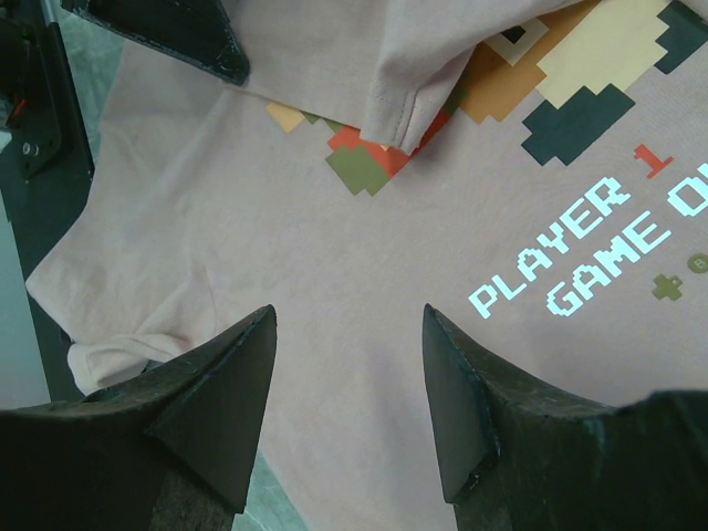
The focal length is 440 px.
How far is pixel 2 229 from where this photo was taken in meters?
0.406

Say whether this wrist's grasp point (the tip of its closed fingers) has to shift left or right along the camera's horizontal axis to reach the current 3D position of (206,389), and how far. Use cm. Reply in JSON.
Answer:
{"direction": "left", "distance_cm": 2.5}

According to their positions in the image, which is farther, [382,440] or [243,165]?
[243,165]

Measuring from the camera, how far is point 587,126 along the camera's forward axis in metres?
0.182

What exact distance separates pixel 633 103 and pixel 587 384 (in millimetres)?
117

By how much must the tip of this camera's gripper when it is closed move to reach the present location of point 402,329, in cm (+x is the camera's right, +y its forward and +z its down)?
(2.5, 7.3, 1.5)

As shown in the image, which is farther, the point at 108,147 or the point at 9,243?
the point at 9,243

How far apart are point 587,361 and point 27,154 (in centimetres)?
45.6

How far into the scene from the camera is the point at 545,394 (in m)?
0.076

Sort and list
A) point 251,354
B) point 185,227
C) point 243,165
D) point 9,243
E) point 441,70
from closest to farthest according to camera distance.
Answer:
point 251,354 < point 441,70 < point 243,165 < point 185,227 < point 9,243

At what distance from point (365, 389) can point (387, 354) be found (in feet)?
0.079

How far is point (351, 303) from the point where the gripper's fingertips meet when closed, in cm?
8.7

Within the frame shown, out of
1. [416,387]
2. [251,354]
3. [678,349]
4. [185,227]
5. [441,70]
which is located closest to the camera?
[251,354]

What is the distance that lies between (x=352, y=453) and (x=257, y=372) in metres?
0.139

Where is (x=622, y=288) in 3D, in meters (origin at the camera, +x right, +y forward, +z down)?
(0.106, 0.176, 0.010)

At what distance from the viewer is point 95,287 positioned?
0.325m

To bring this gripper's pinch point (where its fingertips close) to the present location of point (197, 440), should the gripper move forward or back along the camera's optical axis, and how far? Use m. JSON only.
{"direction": "back", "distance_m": 0.069}

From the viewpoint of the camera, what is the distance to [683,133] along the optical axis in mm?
167

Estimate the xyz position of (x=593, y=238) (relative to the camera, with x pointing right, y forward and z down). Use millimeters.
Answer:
(97, 181, -10)

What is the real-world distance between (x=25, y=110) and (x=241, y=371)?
1.349ft

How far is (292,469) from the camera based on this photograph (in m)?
0.256

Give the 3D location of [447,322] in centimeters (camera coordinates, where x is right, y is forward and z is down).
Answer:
(2.4, 12.5, 1.7)

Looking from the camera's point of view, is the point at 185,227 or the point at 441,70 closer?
the point at 441,70

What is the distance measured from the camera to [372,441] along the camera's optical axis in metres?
0.231

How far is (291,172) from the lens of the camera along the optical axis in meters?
0.255

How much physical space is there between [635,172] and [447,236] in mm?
82

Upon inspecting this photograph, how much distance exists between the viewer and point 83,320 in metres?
0.312
